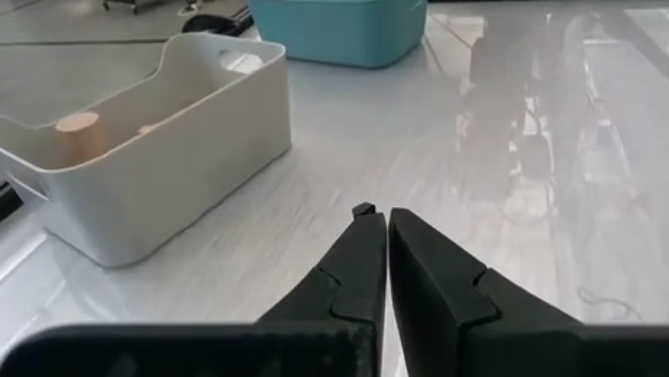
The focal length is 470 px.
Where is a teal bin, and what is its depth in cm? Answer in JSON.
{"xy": [355, 26], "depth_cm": 49.2}
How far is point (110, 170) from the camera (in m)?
0.27
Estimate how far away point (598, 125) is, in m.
0.37
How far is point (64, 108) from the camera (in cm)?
235.5
